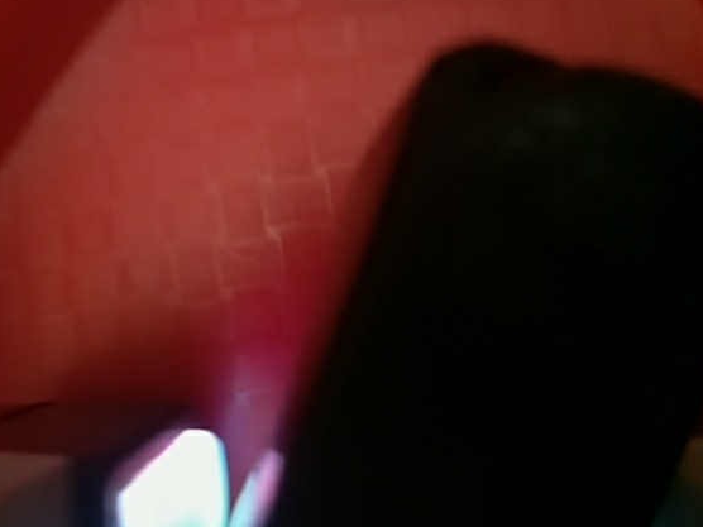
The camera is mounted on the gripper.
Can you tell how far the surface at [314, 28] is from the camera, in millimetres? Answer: 61
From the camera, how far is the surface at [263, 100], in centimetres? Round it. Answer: 6
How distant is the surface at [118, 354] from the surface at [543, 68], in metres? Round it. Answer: 0.08
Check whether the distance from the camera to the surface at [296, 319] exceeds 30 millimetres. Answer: Yes.
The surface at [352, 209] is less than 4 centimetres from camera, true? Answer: No.
